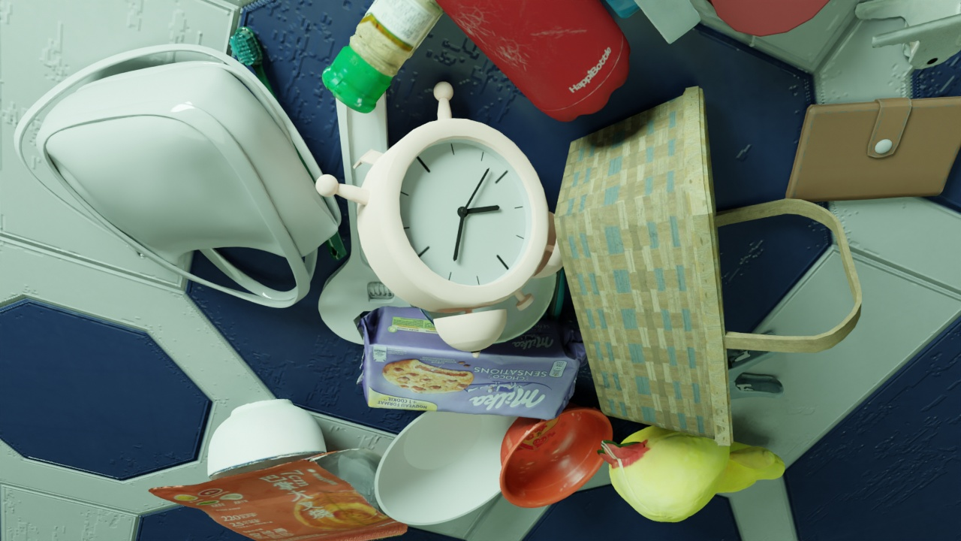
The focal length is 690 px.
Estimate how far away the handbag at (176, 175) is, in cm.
53.6
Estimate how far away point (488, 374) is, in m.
0.59
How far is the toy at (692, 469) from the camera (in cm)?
70.4
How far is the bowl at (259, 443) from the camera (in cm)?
69.2
